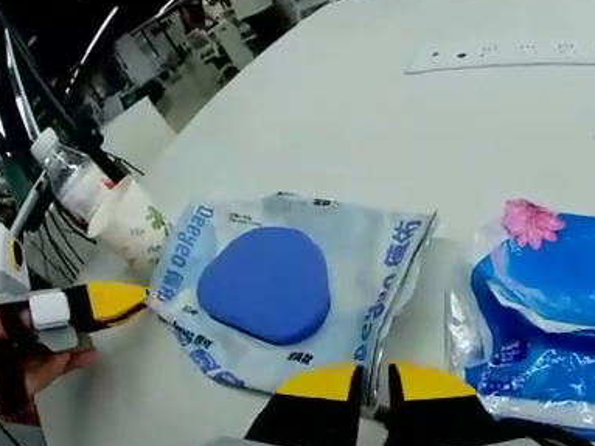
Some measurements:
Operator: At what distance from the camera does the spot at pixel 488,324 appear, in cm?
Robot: about 10.7 cm
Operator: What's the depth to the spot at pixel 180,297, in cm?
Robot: about 24.2 cm
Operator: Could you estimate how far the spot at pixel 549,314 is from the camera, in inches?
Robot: about 3.6 in
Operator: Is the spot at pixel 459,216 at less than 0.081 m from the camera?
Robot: no
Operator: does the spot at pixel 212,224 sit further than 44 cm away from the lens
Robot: no
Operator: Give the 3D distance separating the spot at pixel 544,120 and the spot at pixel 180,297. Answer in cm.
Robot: about 30.2 cm
